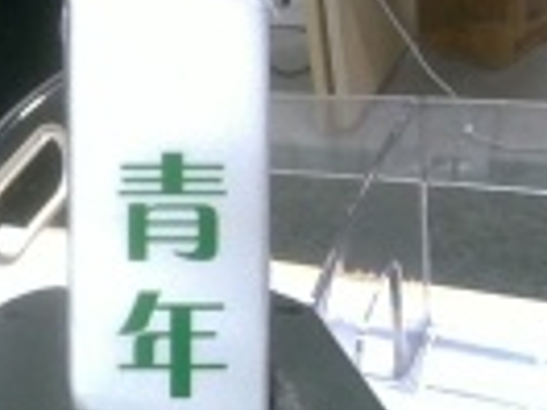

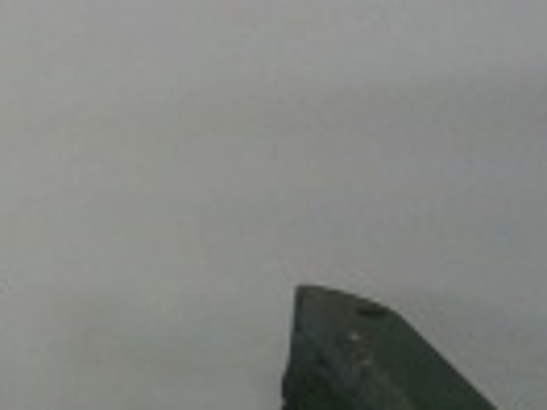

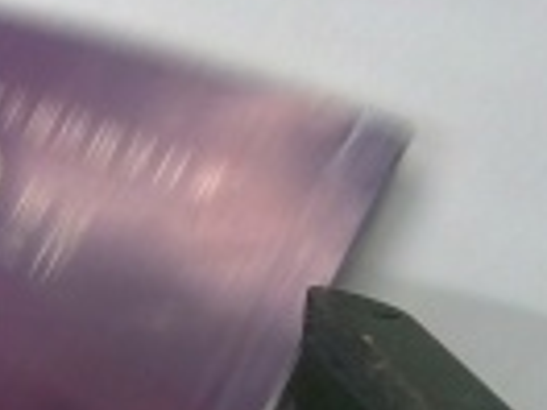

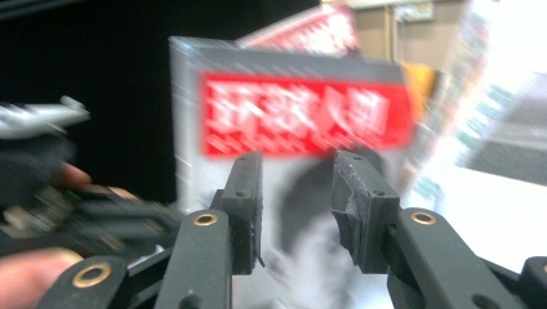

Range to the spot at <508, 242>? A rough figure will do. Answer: ~320 mm
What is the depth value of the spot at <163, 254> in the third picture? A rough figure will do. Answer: ~121 mm
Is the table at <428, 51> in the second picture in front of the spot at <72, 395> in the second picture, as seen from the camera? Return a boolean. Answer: false
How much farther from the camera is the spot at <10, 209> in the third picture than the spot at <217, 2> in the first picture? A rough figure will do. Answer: 33 mm
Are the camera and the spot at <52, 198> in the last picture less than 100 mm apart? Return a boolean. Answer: false
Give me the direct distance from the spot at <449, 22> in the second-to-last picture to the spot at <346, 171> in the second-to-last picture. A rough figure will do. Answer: ~29 mm
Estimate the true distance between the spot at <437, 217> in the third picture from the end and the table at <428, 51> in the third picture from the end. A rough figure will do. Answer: ~30 mm
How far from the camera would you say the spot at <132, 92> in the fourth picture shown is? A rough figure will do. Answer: ~1010 mm
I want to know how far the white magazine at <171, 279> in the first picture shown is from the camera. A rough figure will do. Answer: ~91 mm
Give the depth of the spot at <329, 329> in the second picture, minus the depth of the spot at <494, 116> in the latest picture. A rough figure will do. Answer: -73 mm
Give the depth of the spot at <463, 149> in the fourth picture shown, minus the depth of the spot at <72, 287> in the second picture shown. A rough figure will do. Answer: 54 mm
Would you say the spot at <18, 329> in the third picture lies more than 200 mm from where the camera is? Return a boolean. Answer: false
